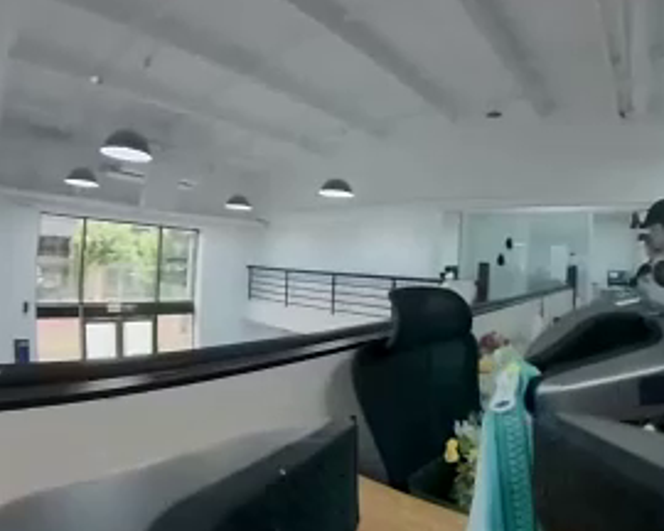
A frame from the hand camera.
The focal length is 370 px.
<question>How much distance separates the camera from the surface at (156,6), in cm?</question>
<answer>343.6 cm</answer>
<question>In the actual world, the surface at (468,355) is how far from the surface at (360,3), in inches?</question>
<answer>138.6 in</answer>
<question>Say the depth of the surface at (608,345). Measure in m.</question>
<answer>0.187 m</answer>
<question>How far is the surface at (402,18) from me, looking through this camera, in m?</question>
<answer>3.309 m</answer>
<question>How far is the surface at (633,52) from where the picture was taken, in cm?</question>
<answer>239.9 cm</answer>
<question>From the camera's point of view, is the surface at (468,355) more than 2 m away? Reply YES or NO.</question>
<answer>NO</answer>
